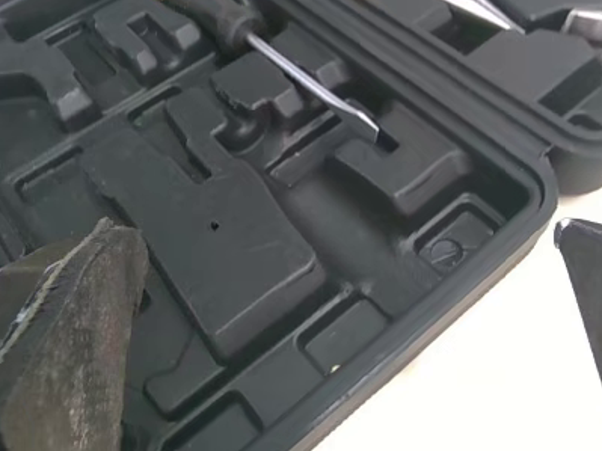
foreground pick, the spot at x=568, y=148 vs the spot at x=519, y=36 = The spot at x=568, y=148.
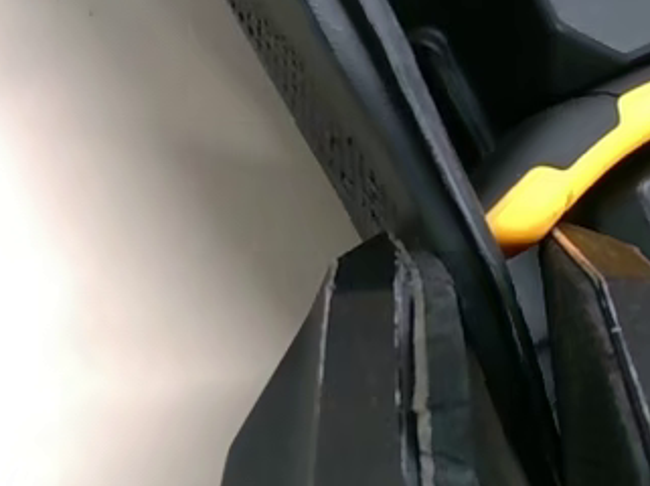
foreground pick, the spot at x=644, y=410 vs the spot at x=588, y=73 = The spot at x=644, y=410.
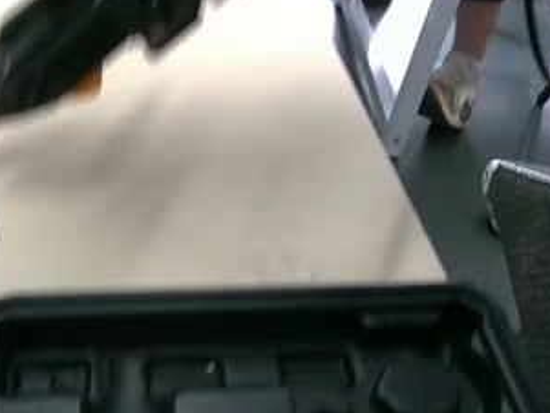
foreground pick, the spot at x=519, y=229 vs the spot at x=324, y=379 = The spot at x=519, y=229.
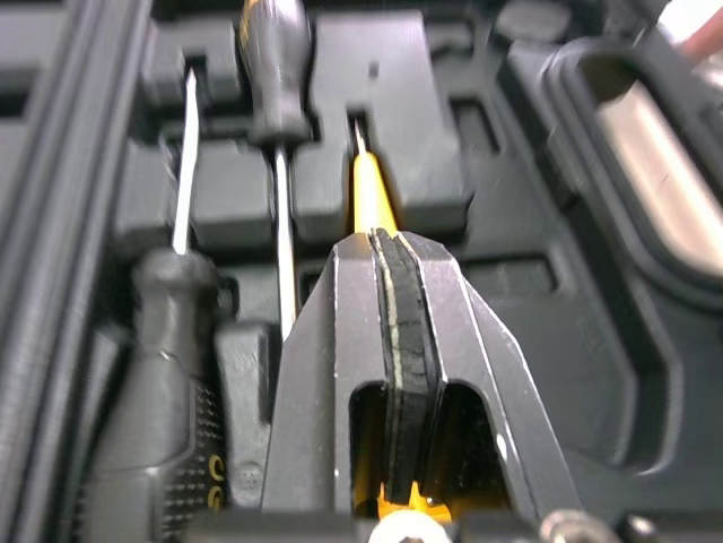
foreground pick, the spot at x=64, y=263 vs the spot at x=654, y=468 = The spot at x=654, y=468.
